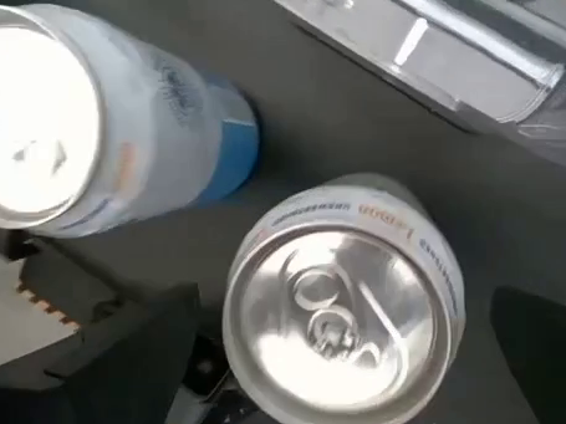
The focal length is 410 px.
If crop_x is updated from the blue-and-white can at pixel column 27, row 118's center x to the silver-white soda can at pixel column 337, row 326's center x, does the crop move toward the left or right?
right
With pixel x growing to the right, is the x of the silver-white soda can at pixel column 337, row 326 minus the x of the blue-and-white can at pixel column 27, row 118 negative or positive?
positive
If rows were numbered upward starting from the bottom edge, which of the silver-white soda can at pixel column 337, row 326 or the blue-and-white can at pixel column 27, row 118 would be in a higher-numbered row?
the blue-and-white can
